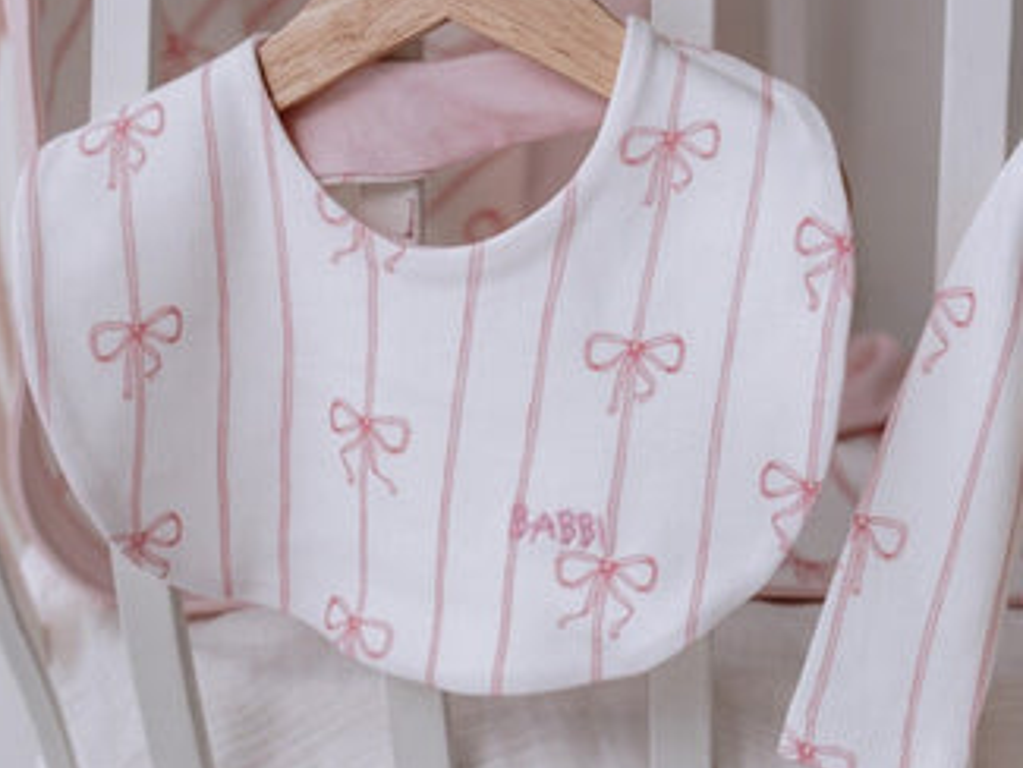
Q: In the real world, how wide is the white baby garment at pixel (451,372)? Use cm. Roughly is fine.
A: 27
Q: How far from the camera would you say the white baby garment at pixel (451,372) is? Use cm. Roughly is fine.
A: 115
Q: What distance is there between the white baby garment at pixel (451,372) and the crib slat at pixel (687,665)? Use cm. Roughly is fine.
A: 13
